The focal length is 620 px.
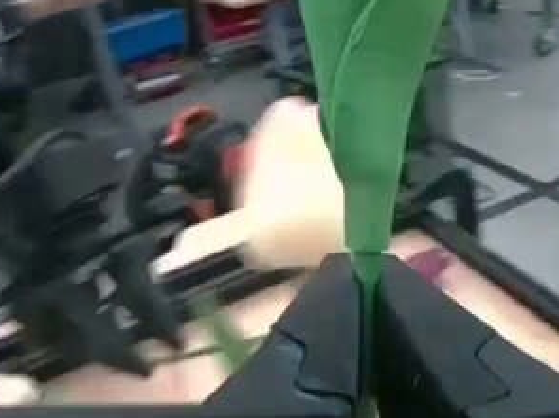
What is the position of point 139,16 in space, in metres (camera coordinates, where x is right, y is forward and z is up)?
(-0.935, 4.059, 1.298)

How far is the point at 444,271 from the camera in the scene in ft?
1.95

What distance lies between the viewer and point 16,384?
0.56 m

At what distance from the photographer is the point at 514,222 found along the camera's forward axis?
2.15 m

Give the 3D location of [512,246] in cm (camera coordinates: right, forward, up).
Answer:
(78.9, 203.8, -12.7)

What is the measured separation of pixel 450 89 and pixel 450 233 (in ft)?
9.32

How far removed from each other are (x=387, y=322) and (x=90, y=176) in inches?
12.24

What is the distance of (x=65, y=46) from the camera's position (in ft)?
10.58

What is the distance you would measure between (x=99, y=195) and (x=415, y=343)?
1.095 feet

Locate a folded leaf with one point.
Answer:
(359, 239)

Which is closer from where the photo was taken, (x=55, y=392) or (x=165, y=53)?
(x=55, y=392)

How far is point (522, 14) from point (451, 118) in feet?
5.68

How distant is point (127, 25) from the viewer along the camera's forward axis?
4008 millimetres

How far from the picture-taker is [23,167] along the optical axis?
34.7 cm

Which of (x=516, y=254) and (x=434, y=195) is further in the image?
(x=516, y=254)

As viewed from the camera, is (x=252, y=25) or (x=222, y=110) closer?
(x=222, y=110)

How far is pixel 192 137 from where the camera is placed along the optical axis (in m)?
1.84

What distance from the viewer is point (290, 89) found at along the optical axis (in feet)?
7.99
